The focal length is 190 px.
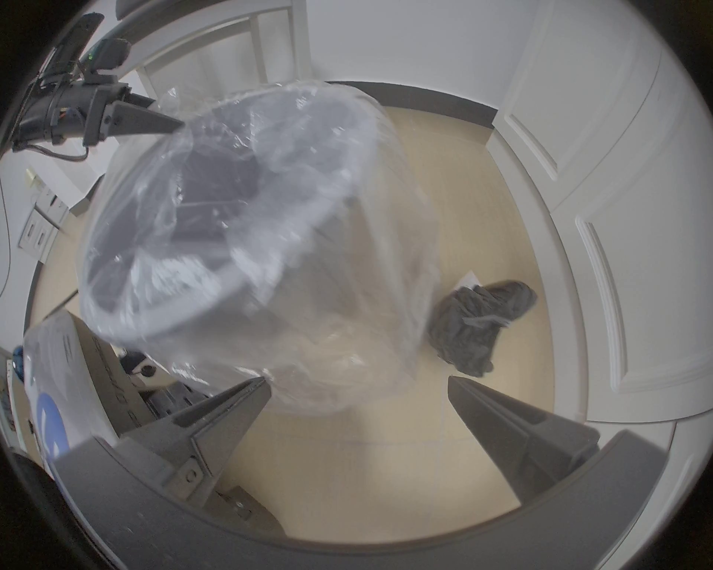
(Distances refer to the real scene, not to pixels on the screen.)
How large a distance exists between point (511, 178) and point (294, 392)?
0.710 metres

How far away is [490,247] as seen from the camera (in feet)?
1.144

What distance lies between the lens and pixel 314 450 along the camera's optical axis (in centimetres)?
22.2

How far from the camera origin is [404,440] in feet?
0.755

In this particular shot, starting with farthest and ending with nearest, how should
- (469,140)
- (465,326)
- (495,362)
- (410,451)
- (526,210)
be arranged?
(469,140)
(526,210)
(495,362)
(410,451)
(465,326)

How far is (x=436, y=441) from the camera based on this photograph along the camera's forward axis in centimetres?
22.8

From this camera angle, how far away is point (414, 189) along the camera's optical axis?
389 millimetres

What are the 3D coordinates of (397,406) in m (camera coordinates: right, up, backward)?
(0.060, -0.173, -0.249)

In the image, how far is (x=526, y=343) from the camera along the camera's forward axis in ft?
0.916

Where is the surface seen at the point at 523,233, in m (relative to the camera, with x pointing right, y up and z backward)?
(0.405, 0.127, -0.368)

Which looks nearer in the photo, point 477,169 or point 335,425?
point 335,425

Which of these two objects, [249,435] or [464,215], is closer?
[249,435]

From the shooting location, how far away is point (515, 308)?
0.130 meters

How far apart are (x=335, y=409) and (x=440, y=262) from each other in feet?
0.973

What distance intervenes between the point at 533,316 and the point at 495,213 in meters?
0.252

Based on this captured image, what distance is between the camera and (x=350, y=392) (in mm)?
256

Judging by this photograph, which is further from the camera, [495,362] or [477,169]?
[477,169]

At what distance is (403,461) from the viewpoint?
8.58 inches

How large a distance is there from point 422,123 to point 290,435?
2.974 ft

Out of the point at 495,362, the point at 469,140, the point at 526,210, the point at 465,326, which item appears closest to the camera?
the point at 465,326

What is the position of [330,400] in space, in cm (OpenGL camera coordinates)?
(-3.7, -16.3, -25.1)

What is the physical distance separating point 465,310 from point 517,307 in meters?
0.047

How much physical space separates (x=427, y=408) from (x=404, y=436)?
53mm
